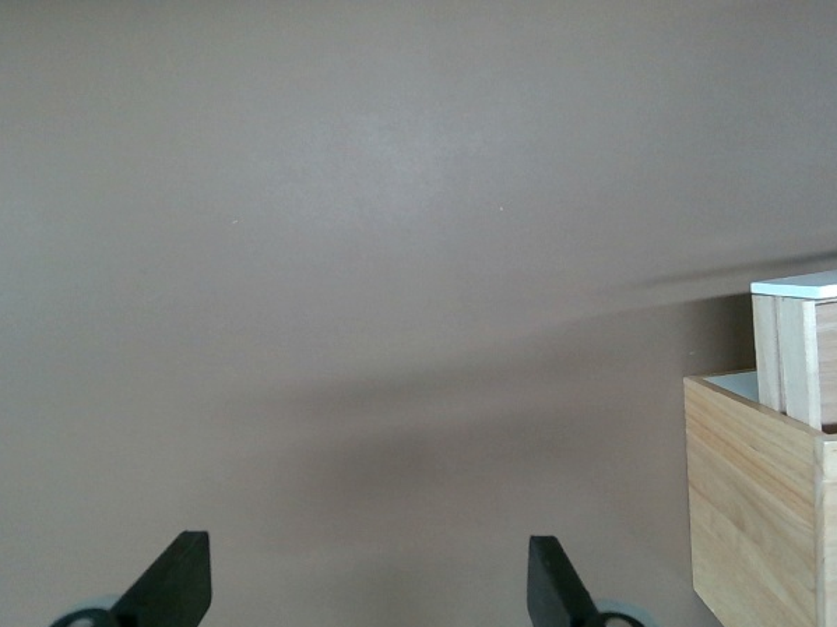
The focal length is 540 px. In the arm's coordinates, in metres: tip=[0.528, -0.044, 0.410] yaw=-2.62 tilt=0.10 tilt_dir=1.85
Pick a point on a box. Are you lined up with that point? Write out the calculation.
Box: pixel (766, 474)
Where the gripper would land: (405, 326)
Gap right in the picture ≈ 0.303 m
Gap up in the picture ≈ -0.106 m
Picture right, in the arm's axes = (cos(yaw), sin(yaw)) = (cos(-2.62), sin(-2.62)) = (-0.867, -0.498)
Picture up, in the arm's axes = (-sin(yaw), cos(yaw)) = (0.498, -0.867)
Move = gap right * picture right + gap up * picture up = 0.303 * (-0.867, -0.498) + (-0.106) * (0.498, -0.867) = (-0.315, -0.059) m
Target = tip + move = (0.528, -0.044) + (-0.315, -0.059) = (0.213, -0.103) m
Length of the move = sqrt((-0.315)^2 + (-0.059)^2) = 0.320 m
Lined up (within 0.02 m)? 0.320 >= 0.02, so no
